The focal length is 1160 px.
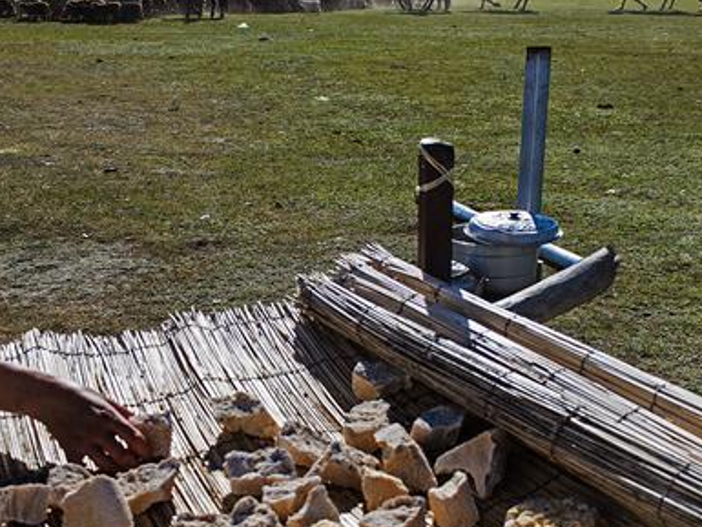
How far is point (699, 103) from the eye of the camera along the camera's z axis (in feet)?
40.1

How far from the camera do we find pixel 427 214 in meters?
3.69

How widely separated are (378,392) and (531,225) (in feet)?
3.27

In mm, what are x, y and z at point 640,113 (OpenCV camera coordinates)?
(2789, -1434, 11568)

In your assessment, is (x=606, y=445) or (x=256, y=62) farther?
(x=256, y=62)

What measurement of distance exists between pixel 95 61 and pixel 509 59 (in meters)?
5.90

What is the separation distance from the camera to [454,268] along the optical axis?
13.1ft

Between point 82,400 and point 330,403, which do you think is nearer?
point 82,400

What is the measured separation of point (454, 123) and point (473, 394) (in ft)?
27.1

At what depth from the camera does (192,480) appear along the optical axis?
287cm

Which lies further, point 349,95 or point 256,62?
point 256,62

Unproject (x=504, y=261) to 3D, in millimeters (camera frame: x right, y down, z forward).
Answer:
(513, -3, 3962)

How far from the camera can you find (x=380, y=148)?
1000 cm

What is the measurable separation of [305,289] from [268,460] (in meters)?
0.95

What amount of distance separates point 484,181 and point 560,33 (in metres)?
11.8

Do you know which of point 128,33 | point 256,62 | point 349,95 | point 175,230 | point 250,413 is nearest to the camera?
point 250,413

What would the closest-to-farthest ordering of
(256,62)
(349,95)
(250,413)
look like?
(250,413) → (349,95) → (256,62)

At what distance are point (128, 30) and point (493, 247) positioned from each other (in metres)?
19.6

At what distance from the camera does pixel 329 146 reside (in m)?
10.1

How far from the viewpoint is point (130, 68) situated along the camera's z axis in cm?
1585

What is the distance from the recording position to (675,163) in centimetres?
939

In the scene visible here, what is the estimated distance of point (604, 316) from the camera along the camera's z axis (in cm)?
593

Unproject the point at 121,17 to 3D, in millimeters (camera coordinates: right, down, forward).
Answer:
(-4932, -5260, 24837)
